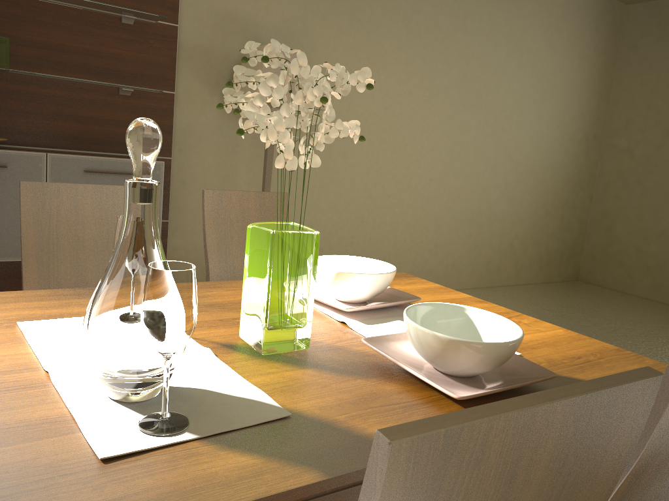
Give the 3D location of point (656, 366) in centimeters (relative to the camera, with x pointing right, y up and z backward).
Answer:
(73, -27, -132)

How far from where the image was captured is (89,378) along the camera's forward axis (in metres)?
0.95

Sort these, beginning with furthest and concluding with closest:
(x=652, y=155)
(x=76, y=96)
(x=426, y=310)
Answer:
1. (x=652, y=155)
2. (x=76, y=96)
3. (x=426, y=310)

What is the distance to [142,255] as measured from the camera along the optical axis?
85cm

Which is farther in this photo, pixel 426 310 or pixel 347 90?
pixel 426 310

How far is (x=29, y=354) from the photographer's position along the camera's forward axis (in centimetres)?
104

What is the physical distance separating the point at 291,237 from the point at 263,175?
274 centimetres

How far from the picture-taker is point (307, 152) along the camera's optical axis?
3.70ft

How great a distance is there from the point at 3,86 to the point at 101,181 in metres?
0.72

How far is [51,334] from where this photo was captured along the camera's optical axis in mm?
1128

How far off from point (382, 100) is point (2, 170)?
9.05ft

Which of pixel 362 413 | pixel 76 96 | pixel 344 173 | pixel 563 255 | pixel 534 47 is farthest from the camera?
pixel 563 255

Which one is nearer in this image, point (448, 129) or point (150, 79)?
point (150, 79)

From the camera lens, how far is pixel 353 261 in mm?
1688

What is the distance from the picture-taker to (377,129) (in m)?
4.61

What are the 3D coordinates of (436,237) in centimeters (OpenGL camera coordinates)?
(91, 12, -521)

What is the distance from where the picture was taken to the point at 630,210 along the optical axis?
6105 millimetres

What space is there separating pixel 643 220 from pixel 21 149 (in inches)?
223

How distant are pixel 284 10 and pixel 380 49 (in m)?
0.87

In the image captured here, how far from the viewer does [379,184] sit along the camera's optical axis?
4.73 metres

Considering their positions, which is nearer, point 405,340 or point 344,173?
point 405,340

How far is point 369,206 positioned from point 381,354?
3.64 metres

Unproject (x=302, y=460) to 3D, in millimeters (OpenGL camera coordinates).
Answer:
(-43, -282, -778)
